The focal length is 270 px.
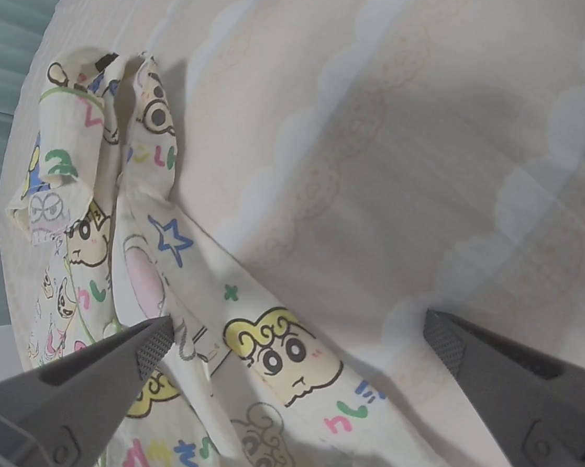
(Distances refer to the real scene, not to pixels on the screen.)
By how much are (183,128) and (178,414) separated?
13.5 cm

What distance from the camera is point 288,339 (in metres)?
0.10

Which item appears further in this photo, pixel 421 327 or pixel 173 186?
pixel 173 186

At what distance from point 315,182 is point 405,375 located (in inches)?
2.90

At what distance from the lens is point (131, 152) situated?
4.46 inches

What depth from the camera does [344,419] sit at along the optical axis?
0.09 m

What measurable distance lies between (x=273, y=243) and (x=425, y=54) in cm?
8.9

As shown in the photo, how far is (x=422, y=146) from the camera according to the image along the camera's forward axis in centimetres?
7.8

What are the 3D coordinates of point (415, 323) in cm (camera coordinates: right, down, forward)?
(3.9, 3.0, 8.2)

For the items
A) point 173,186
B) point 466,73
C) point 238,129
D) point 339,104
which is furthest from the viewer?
point 173,186

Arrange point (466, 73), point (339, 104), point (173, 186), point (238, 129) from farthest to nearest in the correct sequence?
point (173, 186), point (238, 129), point (339, 104), point (466, 73)

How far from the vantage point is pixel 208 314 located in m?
0.12

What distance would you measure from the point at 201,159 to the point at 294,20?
0.08 meters

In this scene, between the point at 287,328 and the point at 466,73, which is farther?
the point at 287,328

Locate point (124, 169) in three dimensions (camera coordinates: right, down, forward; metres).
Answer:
(-0.080, -0.028, 0.114)

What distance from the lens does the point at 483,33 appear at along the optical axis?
2.44 inches

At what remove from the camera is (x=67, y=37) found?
0.32 meters

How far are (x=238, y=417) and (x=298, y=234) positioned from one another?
8.6 cm

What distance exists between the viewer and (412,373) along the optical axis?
0.08 m

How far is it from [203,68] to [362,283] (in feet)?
0.43

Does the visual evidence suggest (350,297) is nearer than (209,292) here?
Yes

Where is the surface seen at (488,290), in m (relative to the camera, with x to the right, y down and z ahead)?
(0.058, 0.019, 0.071)

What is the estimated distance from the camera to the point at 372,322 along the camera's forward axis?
0.292ft
